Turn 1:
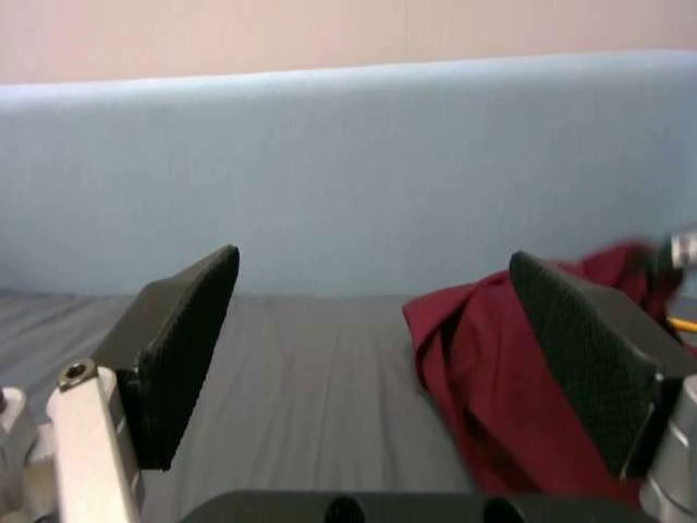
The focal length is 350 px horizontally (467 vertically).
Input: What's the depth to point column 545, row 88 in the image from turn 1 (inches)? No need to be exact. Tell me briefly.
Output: Looks like 27 in.
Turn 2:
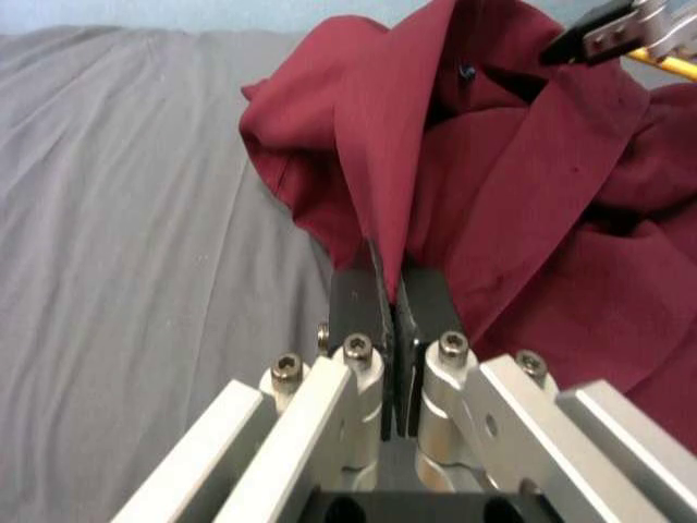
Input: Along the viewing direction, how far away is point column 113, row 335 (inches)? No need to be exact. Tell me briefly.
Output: About 10 in.
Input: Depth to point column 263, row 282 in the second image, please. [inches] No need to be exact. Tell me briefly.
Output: Roughly 10 in from the viewpoint.
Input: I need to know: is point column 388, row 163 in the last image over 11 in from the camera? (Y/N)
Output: N
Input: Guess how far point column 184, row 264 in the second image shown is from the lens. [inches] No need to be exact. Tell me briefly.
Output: About 11 in.
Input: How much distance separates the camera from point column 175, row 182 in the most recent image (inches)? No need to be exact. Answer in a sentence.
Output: The camera is 13 in from point column 175, row 182 in the most recent image.
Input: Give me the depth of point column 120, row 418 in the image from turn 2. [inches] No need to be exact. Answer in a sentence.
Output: I'd estimate 9 in.
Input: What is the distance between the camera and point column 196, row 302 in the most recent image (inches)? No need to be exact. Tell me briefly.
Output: Around 10 in.
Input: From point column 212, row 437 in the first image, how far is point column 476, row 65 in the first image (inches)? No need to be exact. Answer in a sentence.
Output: My estimate is 27 in.
